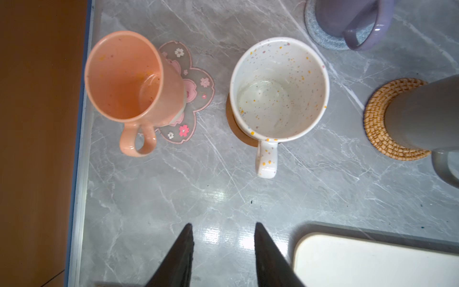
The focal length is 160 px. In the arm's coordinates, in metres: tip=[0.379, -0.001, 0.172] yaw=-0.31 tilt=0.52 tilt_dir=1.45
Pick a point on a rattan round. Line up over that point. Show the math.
Rattan round: at (377, 124)
Spot straight below the gripper: (232, 179)
Gap right in the picture ≈ 0.208 m
Gap up in the picture ≈ 0.077 m
Picture right, in the arm's axes = (cos(yaw), sin(yaw)) = (cos(-0.31), sin(-0.31)) = (0.952, -0.305)
Picture up, in the arm's axes = (-sin(yaw), cos(yaw)) = (0.305, 0.952)
Move = gap right × picture right + gap up × picture up = 0.208 × (0.952, -0.305) + 0.077 × (0.305, 0.952) = (0.222, 0.010) m
Target = tip + move = (0.379, -0.001) + (0.222, 0.010) = (0.601, 0.009) m
Length of the move = √(0.222² + 0.010²) = 0.222 m
Lined up before moving (within 0.02 m)? 0.222 ≥ 0.02, so no
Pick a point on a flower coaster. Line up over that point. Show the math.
Flower coaster: at (196, 91)
Spot straight below the gripper: (232, 179)
Gap right in the picture ≈ -0.057 m
Gap up in the picture ≈ 0.131 m
Picture right, in the arm's axes = (cos(yaw), sin(yaw)) = (cos(-0.31), sin(-0.31)) = (0.952, -0.305)
Picture up, in the arm's axes = (-sin(yaw), cos(yaw)) = (0.305, 0.952)
Move = gap right × picture right + gap up × picture up = -0.057 × (0.952, -0.305) + 0.131 × (0.305, 0.952) = (-0.014, 0.142) m
Target = tip + move = (0.379, -0.001) + (-0.014, 0.142) = (0.365, 0.141) m
Length of the move = √((-0.014)² + 0.142²) = 0.143 m
Lined up before moving (within 0.02 m)? 0.143 ≥ 0.02, so no
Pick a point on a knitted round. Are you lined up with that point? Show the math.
Knitted round: at (320, 37)
Spot straight below the gripper: (232, 179)
Gap right in the picture ≈ 0.132 m
Gap up in the picture ≈ 0.200 m
Picture right, in the arm's axes = (cos(yaw), sin(yaw)) = (cos(-0.31), sin(-0.31)) = (0.952, -0.305)
Picture up, in the arm's axes = (-sin(yaw), cos(yaw)) = (0.305, 0.952)
Move = gap right × picture right + gap up × picture up = 0.132 × (0.952, -0.305) + 0.200 × (0.305, 0.952) = (0.187, 0.150) m
Target = tip + move = (0.379, -0.001) + (0.187, 0.150) = (0.566, 0.149) m
Length of the move = √(0.187² + 0.150²) = 0.240 m
Lined up (within 0.02 m)? 0.240 ≥ 0.02, so no
